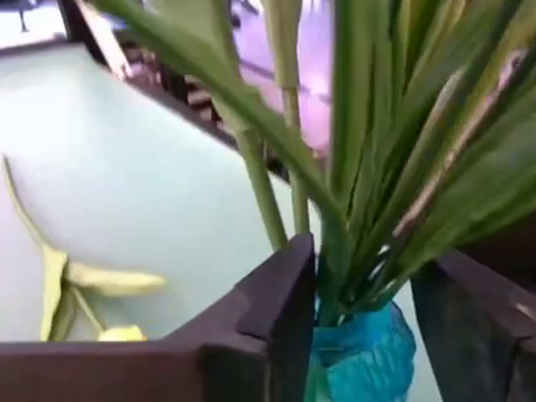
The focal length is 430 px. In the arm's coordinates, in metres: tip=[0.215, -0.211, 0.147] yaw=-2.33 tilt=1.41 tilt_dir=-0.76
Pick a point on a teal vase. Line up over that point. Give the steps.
Teal vase: pixel (361, 361)
Where the gripper would land: (362, 254)
Error right in the picture: about 0.000 m
Error up in the picture: about -0.015 m
Picture right, in the arm's axes = (cos(yaw), sin(yaw)) = (cos(-2.33), sin(-2.33)) = (-0.688, -0.725)
Picture up, in the arm's axes = (-sin(yaw), cos(yaw)) = (0.725, -0.688)
Move = error right * picture right + error up * picture up = 0.000 * (-0.688, -0.725) + (-0.015) * (0.725, -0.688) = (-0.011, 0.010) m
New position = tip + move = (0.215, -0.211) + (-0.011, 0.010) = (0.204, -0.201) m
Length of the move = sqrt((-0.011)^2 + 0.010^2) = 0.015 m
Lined up already (within 0.02 m)? 0.015 < 0.02, so yes
